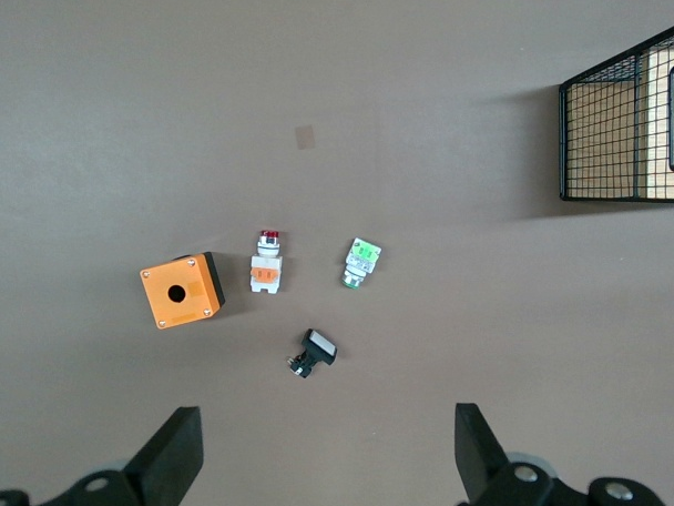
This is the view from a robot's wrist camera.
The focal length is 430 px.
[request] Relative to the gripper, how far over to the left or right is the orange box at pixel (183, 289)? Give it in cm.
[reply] left: 20.5 cm
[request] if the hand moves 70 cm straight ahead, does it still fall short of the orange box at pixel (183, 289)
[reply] no
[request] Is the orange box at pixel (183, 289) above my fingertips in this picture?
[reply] yes
